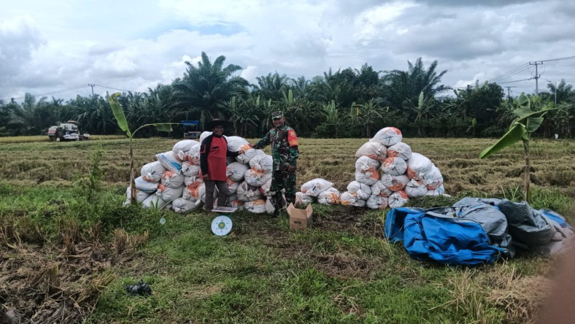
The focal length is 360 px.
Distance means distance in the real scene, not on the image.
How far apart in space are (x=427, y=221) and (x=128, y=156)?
36.3 ft

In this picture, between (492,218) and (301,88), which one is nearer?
(492,218)

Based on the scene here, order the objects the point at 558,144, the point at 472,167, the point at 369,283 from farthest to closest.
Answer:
the point at 558,144 > the point at 472,167 > the point at 369,283

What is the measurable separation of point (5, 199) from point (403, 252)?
6900 mm

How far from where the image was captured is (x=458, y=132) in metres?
25.1

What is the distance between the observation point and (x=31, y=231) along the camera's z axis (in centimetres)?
441

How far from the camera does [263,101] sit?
27.4 metres

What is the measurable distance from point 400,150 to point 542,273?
2.79 m

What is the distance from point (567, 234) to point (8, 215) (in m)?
6.80

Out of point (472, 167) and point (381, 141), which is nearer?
point (381, 141)

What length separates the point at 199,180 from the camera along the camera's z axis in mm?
5793

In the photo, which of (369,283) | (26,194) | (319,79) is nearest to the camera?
(369,283)

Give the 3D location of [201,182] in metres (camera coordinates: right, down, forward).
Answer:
(-1.36, 0.33, 5.80)

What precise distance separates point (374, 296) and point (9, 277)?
10.8ft

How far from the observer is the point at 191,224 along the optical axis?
5.02 m

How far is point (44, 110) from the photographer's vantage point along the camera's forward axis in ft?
121

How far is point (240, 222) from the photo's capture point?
5137mm

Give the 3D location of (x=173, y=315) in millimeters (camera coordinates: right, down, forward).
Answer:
(-880, 1177, 2807)

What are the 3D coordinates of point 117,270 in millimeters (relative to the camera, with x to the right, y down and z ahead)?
(-1683, 1072, 3613)

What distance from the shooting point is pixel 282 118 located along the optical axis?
5562 millimetres

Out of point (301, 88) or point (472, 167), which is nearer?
point (472, 167)

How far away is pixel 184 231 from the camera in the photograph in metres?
4.71

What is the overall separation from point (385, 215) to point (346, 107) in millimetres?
25130
